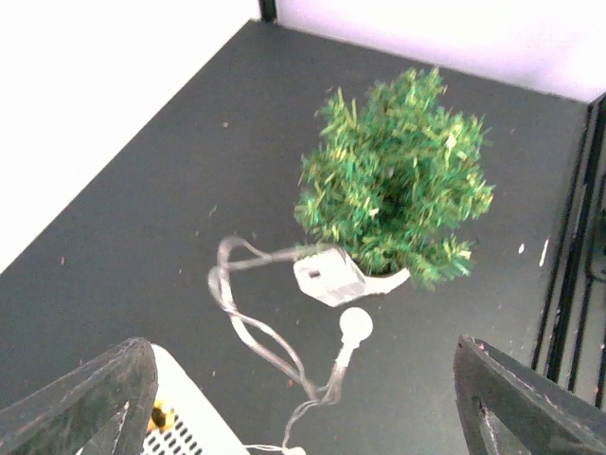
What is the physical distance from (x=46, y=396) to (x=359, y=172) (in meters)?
0.26

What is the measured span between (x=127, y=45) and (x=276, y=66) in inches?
11.17

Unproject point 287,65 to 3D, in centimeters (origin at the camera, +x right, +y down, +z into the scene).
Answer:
(-3.5, -33.5, 75.7)

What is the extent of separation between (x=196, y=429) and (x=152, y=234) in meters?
0.29

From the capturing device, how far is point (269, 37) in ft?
2.66

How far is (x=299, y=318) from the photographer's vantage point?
493 mm

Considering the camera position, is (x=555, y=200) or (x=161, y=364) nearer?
(x=161, y=364)

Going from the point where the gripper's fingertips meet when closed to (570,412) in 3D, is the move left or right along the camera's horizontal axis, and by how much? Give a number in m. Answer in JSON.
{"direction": "right", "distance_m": 0.041}

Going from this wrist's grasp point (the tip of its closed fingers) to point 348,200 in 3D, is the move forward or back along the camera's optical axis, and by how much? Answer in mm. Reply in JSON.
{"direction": "forward", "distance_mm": 201}

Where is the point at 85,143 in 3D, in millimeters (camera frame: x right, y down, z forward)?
(-355, -140, 599)

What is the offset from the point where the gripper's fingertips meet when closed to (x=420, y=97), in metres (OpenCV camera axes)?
(0.085, -0.131, 0.177)

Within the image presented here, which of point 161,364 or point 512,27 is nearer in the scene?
point 161,364

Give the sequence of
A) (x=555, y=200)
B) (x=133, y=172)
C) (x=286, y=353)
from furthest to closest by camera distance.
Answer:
(x=133, y=172), (x=555, y=200), (x=286, y=353)

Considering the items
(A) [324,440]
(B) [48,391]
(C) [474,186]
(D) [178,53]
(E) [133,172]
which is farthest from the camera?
(D) [178,53]

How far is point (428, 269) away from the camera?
0.33m

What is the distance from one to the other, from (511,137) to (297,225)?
39.7 centimetres

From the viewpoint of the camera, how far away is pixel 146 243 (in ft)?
1.86

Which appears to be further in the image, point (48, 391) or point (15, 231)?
point (15, 231)

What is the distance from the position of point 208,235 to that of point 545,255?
1.599ft

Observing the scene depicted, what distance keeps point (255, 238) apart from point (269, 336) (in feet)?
0.49

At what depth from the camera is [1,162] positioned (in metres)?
0.50

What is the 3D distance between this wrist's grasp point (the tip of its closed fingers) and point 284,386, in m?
0.39

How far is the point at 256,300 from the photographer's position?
1.670 ft

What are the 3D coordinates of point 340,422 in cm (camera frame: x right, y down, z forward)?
(4.2, 22.2, 42.9)

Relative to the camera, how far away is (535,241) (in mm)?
529

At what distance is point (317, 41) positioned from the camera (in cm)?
79.2

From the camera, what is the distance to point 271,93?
718mm
